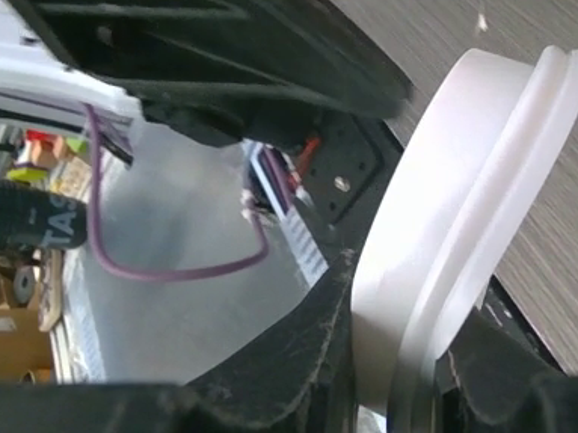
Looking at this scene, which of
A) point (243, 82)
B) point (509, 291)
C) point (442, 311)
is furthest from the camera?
point (509, 291)

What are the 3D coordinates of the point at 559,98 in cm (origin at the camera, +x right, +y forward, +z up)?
(4.3, 9.7, 1.9)

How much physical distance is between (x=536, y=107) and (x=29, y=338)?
3.200 metres

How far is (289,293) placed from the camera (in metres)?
0.530

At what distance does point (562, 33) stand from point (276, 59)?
277 mm

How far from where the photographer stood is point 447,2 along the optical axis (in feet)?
1.424

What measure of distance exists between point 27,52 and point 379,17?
9.51 inches

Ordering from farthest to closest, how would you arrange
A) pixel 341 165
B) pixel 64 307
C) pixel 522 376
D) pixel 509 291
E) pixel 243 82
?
pixel 64 307, pixel 341 165, pixel 509 291, pixel 243 82, pixel 522 376

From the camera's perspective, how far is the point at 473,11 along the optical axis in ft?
1.358

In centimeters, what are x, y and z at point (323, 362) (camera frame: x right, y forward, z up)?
(0.5, 8.6, -1.9)

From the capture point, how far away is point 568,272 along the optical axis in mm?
332

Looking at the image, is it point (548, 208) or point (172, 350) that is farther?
point (172, 350)

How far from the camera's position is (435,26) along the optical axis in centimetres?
44.0

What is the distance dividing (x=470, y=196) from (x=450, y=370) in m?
0.025

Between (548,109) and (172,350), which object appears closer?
(548,109)

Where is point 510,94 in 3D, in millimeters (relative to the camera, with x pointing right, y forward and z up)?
(36, 100, 20)

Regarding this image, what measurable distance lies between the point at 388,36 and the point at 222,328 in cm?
29.6

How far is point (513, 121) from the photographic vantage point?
9.5cm

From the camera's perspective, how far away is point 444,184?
0.313ft

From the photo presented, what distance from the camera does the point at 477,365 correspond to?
0.080 metres

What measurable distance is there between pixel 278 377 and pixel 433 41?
0.400m

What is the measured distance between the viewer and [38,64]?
432mm

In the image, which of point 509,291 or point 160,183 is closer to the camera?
point 509,291
